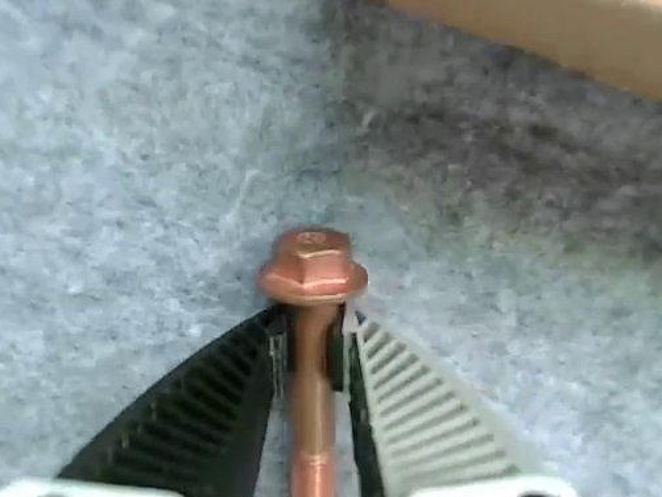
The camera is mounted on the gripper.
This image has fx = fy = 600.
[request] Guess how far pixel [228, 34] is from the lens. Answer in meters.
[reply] 0.104 m
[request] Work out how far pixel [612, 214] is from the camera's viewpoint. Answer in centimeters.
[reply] 11.9 cm
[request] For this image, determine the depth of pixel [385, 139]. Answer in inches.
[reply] 4.4 in
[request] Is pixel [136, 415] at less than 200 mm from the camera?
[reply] yep
